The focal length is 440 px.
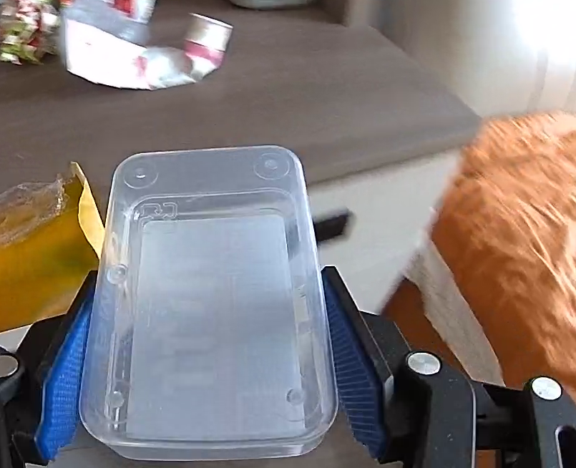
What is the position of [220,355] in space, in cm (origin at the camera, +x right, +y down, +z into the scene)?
(-1.4, 2.6, 9.1)

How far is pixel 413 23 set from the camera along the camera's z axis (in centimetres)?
61.2

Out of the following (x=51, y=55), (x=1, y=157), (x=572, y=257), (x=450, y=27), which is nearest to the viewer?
(x=1, y=157)

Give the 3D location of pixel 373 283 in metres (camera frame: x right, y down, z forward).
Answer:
(0.107, 0.063, 0.540)

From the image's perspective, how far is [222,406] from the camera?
0.280 ft

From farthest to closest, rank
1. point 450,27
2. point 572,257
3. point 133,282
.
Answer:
point 572,257 → point 450,27 → point 133,282

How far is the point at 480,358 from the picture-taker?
0.639 m

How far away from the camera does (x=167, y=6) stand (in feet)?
1.453

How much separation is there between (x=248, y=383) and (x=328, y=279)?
3.2 cm

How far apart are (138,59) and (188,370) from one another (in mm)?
318

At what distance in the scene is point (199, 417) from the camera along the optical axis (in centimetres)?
8.4

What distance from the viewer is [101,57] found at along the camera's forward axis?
29.6 centimetres

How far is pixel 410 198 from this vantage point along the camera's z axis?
414 millimetres

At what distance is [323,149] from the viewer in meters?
0.309

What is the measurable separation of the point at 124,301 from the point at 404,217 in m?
0.378

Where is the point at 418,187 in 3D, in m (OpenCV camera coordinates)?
(0.126, -0.041, 0.407)

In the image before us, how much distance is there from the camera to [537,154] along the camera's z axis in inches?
30.53

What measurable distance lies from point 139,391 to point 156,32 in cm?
40.6

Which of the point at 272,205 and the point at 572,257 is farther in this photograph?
the point at 572,257

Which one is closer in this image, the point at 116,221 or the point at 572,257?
the point at 116,221

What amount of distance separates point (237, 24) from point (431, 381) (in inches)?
17.19

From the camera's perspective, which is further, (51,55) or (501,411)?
(51,55)
